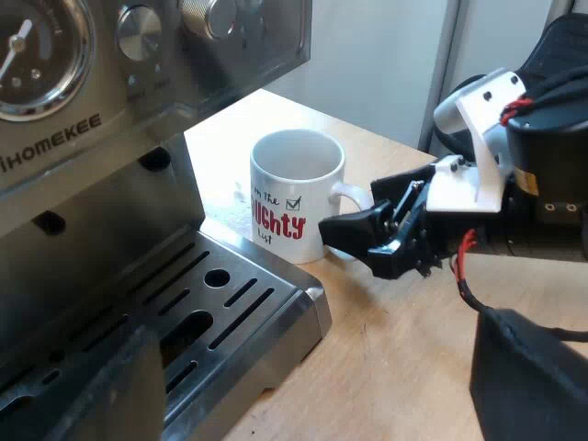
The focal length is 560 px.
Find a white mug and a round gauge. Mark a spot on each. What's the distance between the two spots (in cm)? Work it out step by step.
White mug: at (297, 164), depth: about 51.1 cm
Round gauge: at (46, 41), depth: about 17.5 cm
Gap in the image plane: about 7.6 cm
Depth gap = 51.1 - 17.5 = 33.6 cm
Straight-line distance = sqrt(gap in the image plane^2 + depth gap^2) = sqrt(7.6^2 + 33.6^2) = 34.4 cm
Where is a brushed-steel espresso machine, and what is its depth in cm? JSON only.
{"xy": [123, 285], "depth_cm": 39.8}
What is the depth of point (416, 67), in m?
1.372
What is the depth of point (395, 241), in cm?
38.0
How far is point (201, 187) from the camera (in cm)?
57.9
